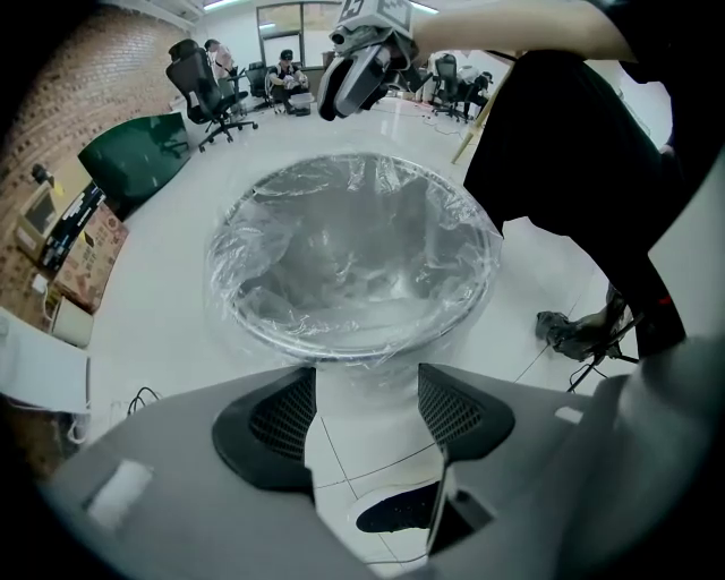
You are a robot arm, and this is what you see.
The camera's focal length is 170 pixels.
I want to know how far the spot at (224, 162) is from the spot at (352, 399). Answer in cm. Roughly 159.3 centimeters.
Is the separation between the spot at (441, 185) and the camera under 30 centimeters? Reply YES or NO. YES.
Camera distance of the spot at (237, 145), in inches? Roughly 41.1 inches.
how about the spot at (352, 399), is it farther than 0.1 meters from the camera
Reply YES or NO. YES.
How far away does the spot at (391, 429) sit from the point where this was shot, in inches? Roughly 11.1 inches.
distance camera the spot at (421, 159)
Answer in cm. Roughly 89.3 centimeters.
